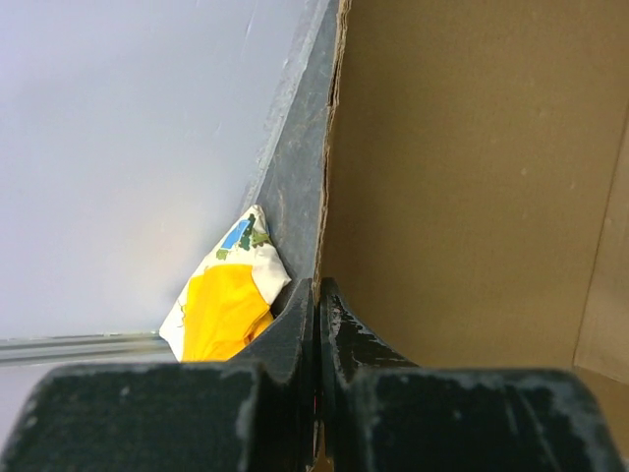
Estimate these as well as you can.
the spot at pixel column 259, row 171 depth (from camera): 63.0 centimetres
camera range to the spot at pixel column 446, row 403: 3.2 centimetres
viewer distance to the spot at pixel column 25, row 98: 44.7 centimetres
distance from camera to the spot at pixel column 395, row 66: 16.9 centimetres
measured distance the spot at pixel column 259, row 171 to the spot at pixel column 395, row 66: 48.1 centimetres
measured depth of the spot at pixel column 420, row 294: 19.4 centimetres
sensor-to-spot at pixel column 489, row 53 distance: 17.9 centimetres
